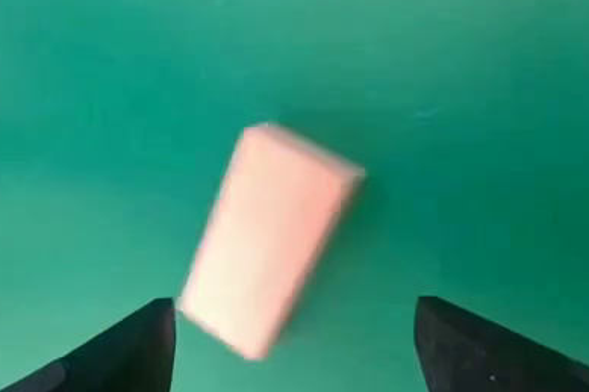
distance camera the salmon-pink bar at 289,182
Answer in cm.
~13.3 cm
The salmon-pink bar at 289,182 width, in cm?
~3.4 cm
